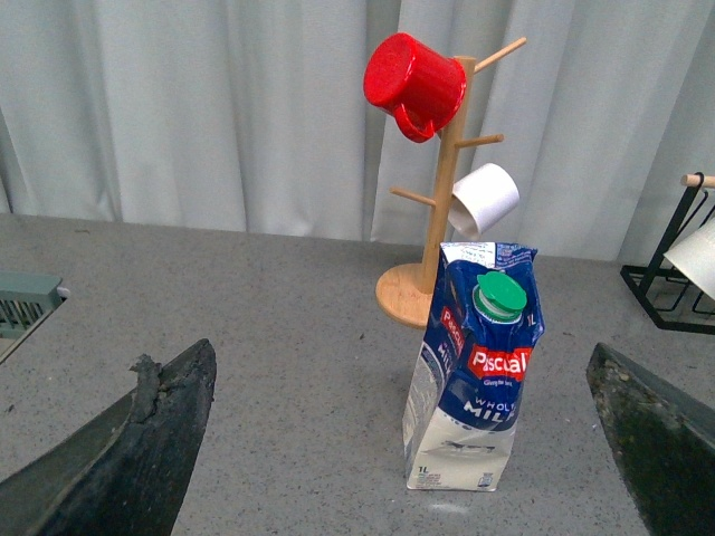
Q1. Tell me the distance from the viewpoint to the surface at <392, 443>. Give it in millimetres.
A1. roughly 408 mm

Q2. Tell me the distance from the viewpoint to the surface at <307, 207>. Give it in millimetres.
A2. roughly 691 mm

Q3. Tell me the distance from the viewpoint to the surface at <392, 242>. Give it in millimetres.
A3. roughly 713 mm

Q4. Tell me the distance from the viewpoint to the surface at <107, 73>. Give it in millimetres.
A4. roughly 598 mm

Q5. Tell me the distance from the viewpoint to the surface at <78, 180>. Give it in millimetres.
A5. roughly 688 mm

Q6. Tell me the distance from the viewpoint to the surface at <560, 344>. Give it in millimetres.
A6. roughly 536 mm

